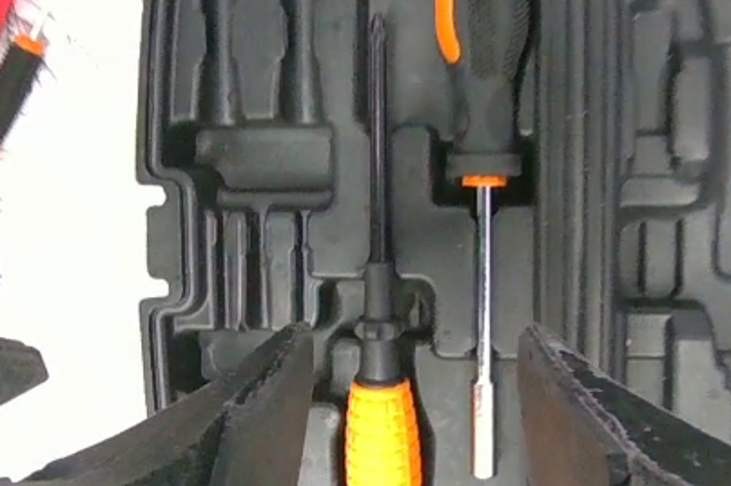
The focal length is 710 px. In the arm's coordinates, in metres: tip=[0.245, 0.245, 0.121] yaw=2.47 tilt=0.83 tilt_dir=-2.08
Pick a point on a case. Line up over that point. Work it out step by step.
Case: at (238, 46)
Spot straight below the gripper: (461, 295)
Gap right in the image ≈ -0.078 m
Gap up in the image ≈ 0.086 m
Image right, in the arm's axes = (cos(yaw), sin(yaw)) = (cos(2.47), sin(2.47)) = (-0.783, 0.622)
Image up, in the arm's axes = (-sin(yaw), cos(yaw)) = (-0.622, -0.783)
Move = gap right * image right + gap up * image up = -0.078 * (-0.783, 0.622) + 0.086 * (-0.622, -0.783) = (0.008, -0.116) m
Target = tip + move = (0.245, 0.245) + (0.008, -0.116) = (0.253, 0.129) m
Distance to move = sqrt(0.008^2 + (-0.116)^2) = 0.116 m
Already lined up (within 0.02 m)? 0.116 >= 0.02, so no
